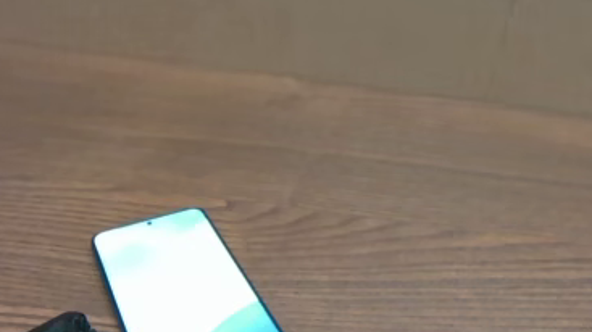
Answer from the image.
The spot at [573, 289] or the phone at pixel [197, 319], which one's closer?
phone at pixel [197, 319]
